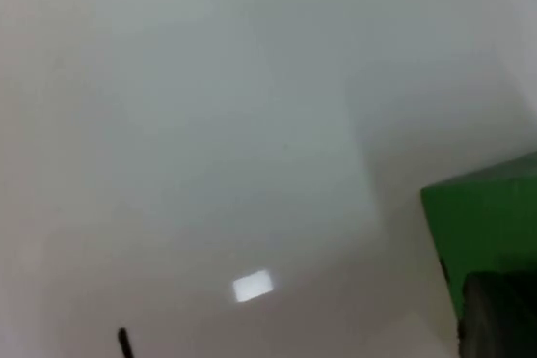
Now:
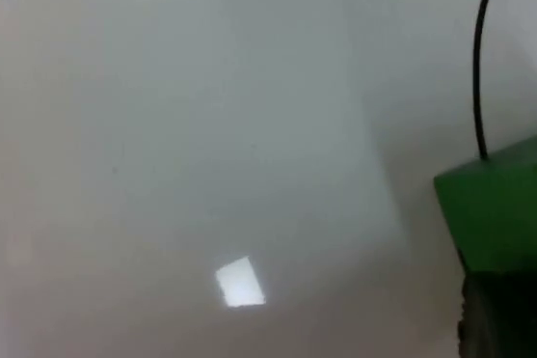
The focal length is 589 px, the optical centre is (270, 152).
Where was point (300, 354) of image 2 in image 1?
[419, 318]
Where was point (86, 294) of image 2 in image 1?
[253, 247]
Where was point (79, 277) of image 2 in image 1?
[249, 232]
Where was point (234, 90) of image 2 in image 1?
[374, 89]
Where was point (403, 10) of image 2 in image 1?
[514, 32]
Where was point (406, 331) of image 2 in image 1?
hidden
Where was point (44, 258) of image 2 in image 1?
[224, 213]
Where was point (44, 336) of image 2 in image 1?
[221, 277]
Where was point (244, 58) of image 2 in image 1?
[383, 62]
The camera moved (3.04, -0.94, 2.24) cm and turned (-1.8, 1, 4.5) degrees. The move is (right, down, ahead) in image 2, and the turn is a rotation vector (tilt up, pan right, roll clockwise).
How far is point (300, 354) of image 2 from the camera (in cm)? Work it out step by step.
Match in image 1: (419, 318)
Lens distortion: small
With the camera's turn undone = (419, 318) rotated by (1.8, -1, -4.5) degrees = (419, 286)
Parallax in x = 419 - 300 = 119 px
Pixels from centre = 419 - 270 = 149 px
Depth = (focal length * move right - pixels from centre * move ahead) / parallax = (589 * 3.04 - 149 * 2.24) / 119 = (1790.56 - 333.76) / 119 = 1456.8 / 119 = 12.2 cm
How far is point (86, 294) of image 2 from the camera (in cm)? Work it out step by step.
Match in image 1: (253, 247)
Lens distortion: small
With the camera's turn undone = (253, 247) rotated by (1.8, -1, -4.5) degrees = (250, 230)
Parallax in x = 250 - 86 = 164 px
Pixels from centre = 250 - 270 = -20 px
Depth = (focal length * move right - pixels from centre * move ahead) / parallax = (589 * 3.04 - (-20) * 2.24) / 164 = (1790.56 - (-44.8)) / 164 = 1835.36 / 164 = 11.2 cm
